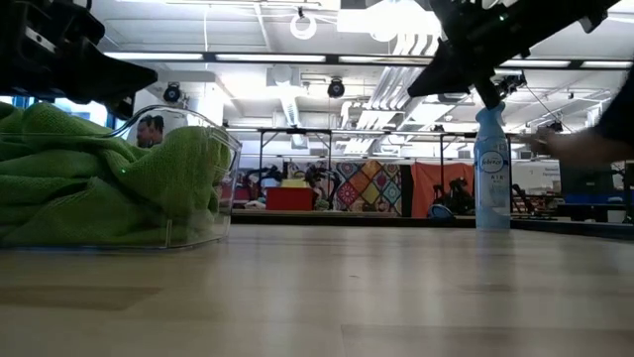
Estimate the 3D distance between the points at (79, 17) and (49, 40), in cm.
4.7
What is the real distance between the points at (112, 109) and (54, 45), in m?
0.10
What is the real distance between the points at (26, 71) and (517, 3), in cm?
52.5
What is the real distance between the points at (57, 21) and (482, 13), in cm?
50.0
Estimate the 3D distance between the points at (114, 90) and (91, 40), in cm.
8.5
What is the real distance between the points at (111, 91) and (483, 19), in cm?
46.4
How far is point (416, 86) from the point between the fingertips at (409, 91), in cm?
1.6
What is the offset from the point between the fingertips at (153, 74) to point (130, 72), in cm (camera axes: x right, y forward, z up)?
-2.1, -1.0, -0.1
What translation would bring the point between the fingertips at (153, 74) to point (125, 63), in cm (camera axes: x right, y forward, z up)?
-2.6, -1.1, 0.9
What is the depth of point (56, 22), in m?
0.36
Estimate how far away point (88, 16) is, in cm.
38.9
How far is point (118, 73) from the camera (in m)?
0.36
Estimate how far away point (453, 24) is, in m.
0.35
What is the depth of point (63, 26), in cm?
36.3
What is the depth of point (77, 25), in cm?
38.0
